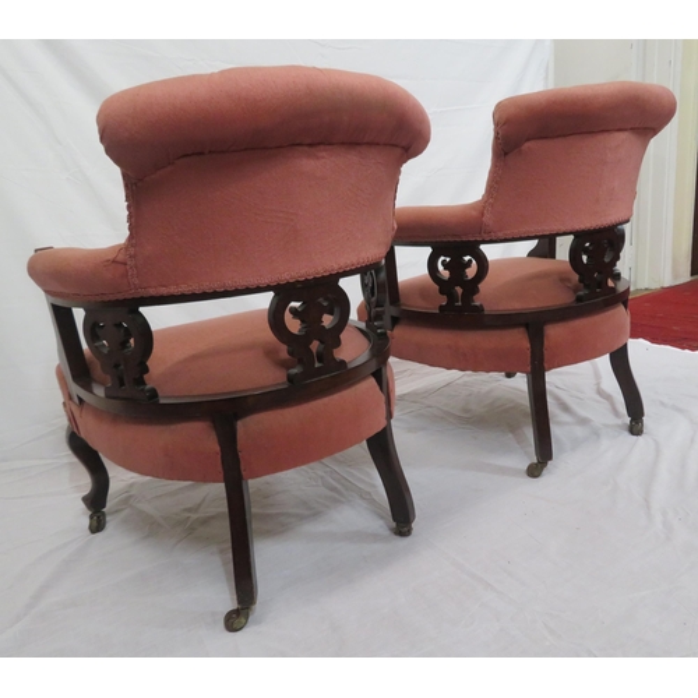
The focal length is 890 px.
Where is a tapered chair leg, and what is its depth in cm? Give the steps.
Location: (236, 524)
Opposite edges: (228, 415), (244, 624)
Span in pixels = √((244 − 228)² + (624 − 415)²) = 210 px
Physical span ≈ 32.0 cm
Distance from the camera = focal length × physical span / span in pixels = 890 × 32.0 / 210 = 135.6 cm
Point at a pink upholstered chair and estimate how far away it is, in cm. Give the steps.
Location: (221, 239)
Opposite edges: (225, 624), (288, 67)
Span in pixels = √((288 − 225)² + (624 − 67)²) = 561 px
Physical span ≈ 81.9 cm
Distance from the camera = focal length × physical span / span in pixels = 890 × 81.9 / 561 = 129.9 cm
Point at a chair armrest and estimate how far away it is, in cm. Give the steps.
Location: (81, 272)
Opposite edges: (27, 270), (127, 275)
Span in pixels = √((127 − 27)² + (275 − 270)²) = 100 px
Physical span ≈ 14.5 cm
Distance from the camera = focal length × physical span / span in pixels = 890 × 14.5 / 100 = 129.1 cm
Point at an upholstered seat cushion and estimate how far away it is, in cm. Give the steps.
Location: (231, 372)
Opposite edges: (69, 413), (381, 397)
Span in pixels = √((381 − 69)² + (413 − 397)²) = 312 px
Physical span ≈ 48.0 cm
Distance from the camera = focal length × physical span / span in pixels = 890 × 48.0 / 312 = 136.9 cm
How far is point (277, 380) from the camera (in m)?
1.339
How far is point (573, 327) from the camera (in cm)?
169.3
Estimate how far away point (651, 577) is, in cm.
138.9
